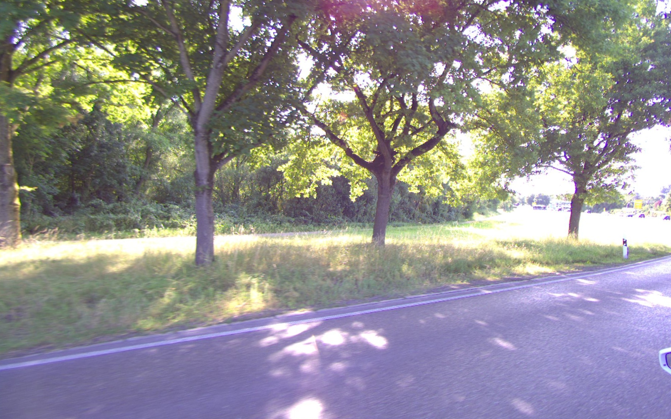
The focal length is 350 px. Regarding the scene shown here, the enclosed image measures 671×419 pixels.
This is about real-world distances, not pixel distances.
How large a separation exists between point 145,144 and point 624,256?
3021cm

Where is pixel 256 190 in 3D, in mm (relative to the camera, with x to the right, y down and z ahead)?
(-7031, -1616, 31264)

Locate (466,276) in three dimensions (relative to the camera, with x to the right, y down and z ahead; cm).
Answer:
(325, 161, 869)

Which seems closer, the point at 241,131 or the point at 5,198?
the point at 241,131

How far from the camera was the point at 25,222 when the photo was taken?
16.6 meters

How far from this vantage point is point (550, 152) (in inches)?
851

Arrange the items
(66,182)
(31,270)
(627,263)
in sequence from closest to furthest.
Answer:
(31,270) → (627,263) → (66,182)

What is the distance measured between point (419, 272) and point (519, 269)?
3.21m

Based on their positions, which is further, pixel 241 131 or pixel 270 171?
pixel 270 171

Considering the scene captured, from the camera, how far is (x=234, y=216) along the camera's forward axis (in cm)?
2554

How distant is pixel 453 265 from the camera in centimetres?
968

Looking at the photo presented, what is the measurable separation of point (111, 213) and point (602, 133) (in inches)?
1093

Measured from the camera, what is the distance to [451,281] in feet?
26.0

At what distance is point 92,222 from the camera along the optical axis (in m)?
18.5

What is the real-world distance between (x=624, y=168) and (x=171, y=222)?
29.4 metres

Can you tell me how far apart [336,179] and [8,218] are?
1037 inches

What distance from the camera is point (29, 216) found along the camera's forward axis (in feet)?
56.2

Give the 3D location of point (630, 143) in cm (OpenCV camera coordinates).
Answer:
(1638, -350, 1948)

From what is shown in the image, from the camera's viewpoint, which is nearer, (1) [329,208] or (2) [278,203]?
(2) [278,203]

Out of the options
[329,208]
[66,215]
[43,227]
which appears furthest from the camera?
[329,208]

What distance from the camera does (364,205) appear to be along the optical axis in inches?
1532

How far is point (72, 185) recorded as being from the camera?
22.9 metres

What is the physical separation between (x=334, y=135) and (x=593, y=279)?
1036 cm
